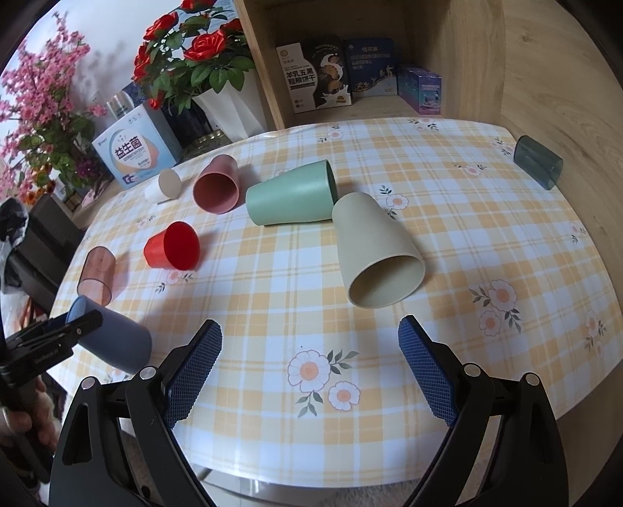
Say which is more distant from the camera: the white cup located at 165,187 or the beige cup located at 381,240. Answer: The white cup.
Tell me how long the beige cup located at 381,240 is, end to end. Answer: 11.7 cm.
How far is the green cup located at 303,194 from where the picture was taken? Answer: 26.3 cm.
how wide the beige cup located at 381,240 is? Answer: 6.5 cm.
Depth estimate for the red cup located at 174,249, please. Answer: 28.5 cm.
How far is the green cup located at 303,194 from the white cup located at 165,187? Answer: 32.6 cm.
